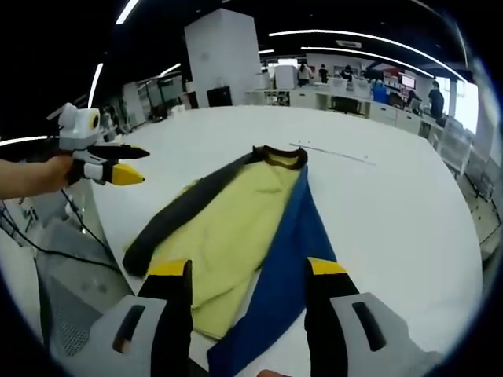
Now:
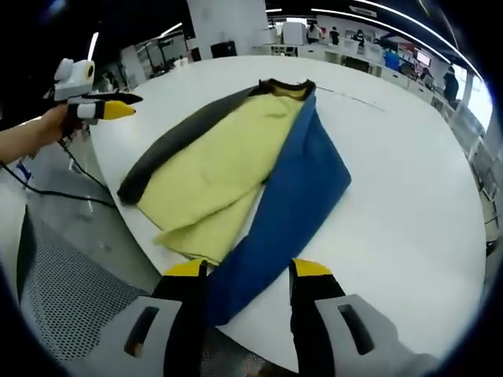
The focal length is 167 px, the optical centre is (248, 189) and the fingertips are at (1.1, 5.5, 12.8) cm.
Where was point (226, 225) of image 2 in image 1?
[226, 308]
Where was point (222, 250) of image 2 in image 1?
[224, 329]
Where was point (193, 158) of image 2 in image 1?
[194, 236]
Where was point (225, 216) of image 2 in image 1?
[225, 300]
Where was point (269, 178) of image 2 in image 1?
[263, 267]
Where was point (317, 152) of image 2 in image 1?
[307, 235]
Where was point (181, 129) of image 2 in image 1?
[181, 205]
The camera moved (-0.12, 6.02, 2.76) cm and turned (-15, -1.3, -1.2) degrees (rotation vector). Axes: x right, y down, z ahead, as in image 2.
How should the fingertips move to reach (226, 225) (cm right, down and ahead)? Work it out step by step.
In image 1: (226, 308)
Lens distortion: too large to triangulate
Depth by eye ≈ 17.2 cm
Right of the camera = (x − centre x) × depth ÷ focal length = (226 − 248) × 17.2 ÷ 167 = -2.3 cm
Down from the camera = (y − centre y) × depth ÷ focal length = (225 − 189) × 17.2 ÷ 167 = 3.7 cm
From the fingertips = (right, down, depth) − fingertips = (-2.3, 3.7, 17.2) − (1.1, 5.5, 12.8) = (-3.4, -1.8, 4.4) cm
Between the fingers? no
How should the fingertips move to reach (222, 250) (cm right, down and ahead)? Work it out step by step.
In image 1: (224, 329)
Lens distortion: too large to triangulate
Depth by eye ≈ 15.5 cm
Right of the camera ≈ -2.5 cm
Down from the camera ≈ 6.0 cm
From the fingertips = (right, down, depth) − fingertips = (-2.5, 6.0, 15.5) − (1.1, 5.5, 12.8) = (-3.6, 0.5, 2.7) cm
Between the fingers? no
